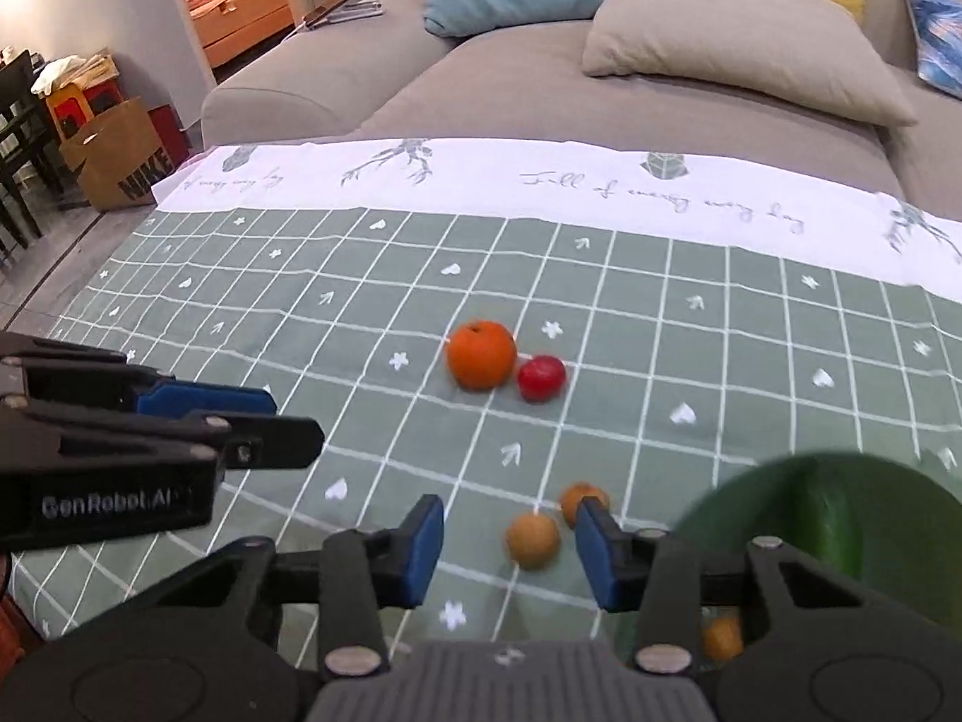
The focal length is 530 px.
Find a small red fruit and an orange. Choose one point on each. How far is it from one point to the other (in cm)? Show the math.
Small red fruit: at (543, 376), depth: about 31.8 cm
Orange: at (480, 350), depth: about 32.1 cm
Gap across the image: about 4.1 cm
Depth gap = 32.1 - 31.8 = 0.3 cm
Distance = sqrt(gap across the image^2 + depth gap^2) = sqrt(4.1^2 + 0.3^2) = 4.1 cm
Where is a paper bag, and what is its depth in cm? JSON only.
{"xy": [115, 156], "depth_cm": 136.7}
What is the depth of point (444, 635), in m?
0.248
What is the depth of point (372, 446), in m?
0.323
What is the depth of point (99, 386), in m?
0.142
